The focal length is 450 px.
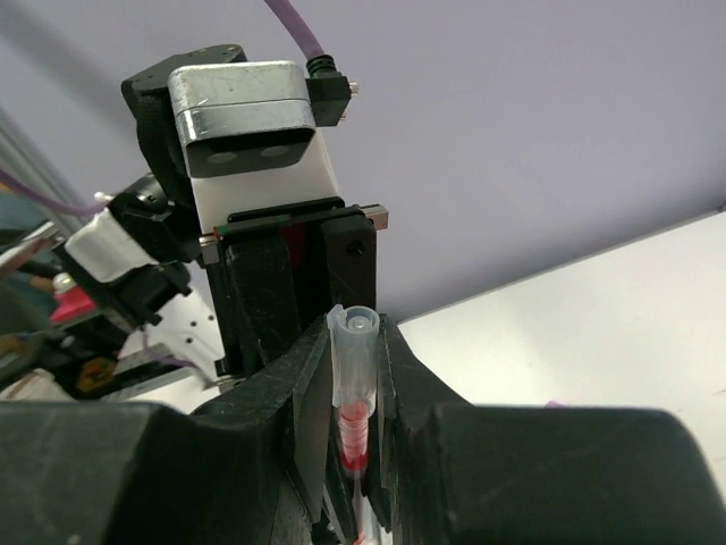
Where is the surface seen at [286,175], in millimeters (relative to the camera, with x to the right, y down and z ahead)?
(-35, -38, 182)

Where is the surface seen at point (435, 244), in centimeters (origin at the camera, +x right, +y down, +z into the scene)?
(10.9, -4.3, 78.0)

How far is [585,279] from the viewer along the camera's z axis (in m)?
0.732

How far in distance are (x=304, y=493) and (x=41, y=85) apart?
0.711m

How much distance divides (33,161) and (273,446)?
2.476 feet

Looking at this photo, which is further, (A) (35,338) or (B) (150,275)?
(A) (35,338)

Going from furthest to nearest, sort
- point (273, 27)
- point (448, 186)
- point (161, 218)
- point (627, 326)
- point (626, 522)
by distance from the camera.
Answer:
1. point (448, 186)
2. point (627, 326)
3. point (273, 27)
4. point (161, 218)
5. point (626, 522)

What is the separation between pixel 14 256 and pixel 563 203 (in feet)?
3.173

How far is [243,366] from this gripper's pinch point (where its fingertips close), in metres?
0.086

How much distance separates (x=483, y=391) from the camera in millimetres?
639

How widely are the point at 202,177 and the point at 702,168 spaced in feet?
2.851

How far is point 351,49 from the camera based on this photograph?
59.2cm

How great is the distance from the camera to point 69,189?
2.154 feet

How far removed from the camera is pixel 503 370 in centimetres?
65.4

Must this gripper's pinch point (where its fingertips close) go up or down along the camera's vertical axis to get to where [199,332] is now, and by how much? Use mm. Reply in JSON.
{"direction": "down", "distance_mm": 53}

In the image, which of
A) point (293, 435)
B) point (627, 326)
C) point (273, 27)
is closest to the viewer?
point (293, 435)

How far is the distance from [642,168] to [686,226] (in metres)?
0.124

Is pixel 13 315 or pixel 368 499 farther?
pixel 13 315

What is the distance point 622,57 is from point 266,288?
689mm

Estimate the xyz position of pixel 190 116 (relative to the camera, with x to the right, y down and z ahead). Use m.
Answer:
(-0.055, -0.046, 0.134)

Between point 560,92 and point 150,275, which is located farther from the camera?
point 560,92

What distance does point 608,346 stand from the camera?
61.9 cm

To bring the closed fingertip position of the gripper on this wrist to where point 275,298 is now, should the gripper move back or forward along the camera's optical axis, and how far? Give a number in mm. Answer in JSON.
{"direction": "forward", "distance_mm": 22}

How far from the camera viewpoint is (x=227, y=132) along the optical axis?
0.135 meters

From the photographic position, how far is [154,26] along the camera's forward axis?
0.552 meters

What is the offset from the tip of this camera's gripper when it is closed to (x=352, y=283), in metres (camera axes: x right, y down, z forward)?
(-0.003, -0.013, 0.033)

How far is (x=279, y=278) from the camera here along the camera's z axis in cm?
16.9
